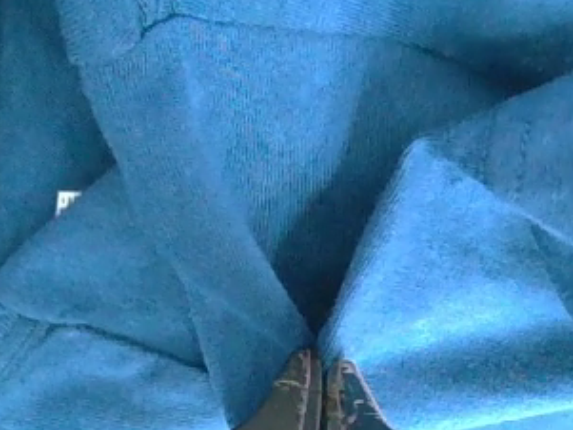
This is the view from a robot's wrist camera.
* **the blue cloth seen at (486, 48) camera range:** 0.142 m.
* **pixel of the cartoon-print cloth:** Cartoon-print cloth not visible.
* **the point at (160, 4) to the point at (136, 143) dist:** 0.022 m.
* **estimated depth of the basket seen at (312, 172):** Not in frame.
